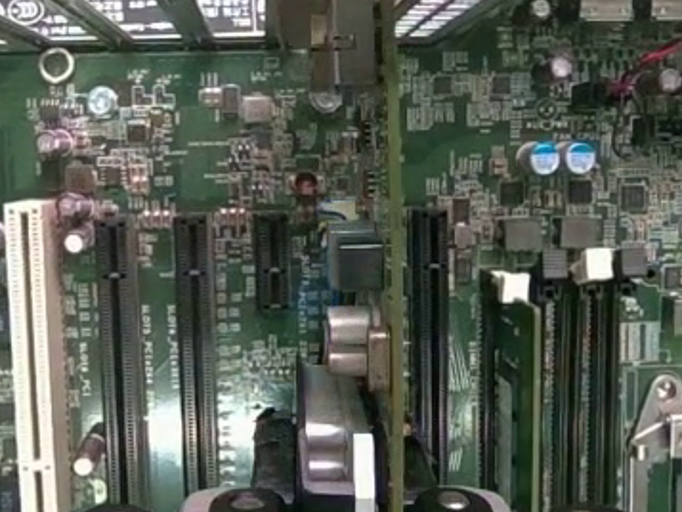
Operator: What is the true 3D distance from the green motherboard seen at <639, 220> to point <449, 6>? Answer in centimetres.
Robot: About 10 centimetres, straight-line.
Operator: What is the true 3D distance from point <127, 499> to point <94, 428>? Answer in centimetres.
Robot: About 2 centimetres, straight-line.
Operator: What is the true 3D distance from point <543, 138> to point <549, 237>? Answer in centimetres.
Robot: About 3 centimetres, straight-line.
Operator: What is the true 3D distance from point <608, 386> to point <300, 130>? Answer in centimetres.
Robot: About 11 centimetres, straight-line.
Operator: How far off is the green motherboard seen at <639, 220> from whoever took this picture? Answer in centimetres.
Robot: It's about 21 centimetres away.
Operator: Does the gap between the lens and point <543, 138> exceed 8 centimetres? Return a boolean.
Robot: True
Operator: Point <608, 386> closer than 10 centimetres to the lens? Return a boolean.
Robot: False
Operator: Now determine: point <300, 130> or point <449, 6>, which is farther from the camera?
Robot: It's point <300, 130>.
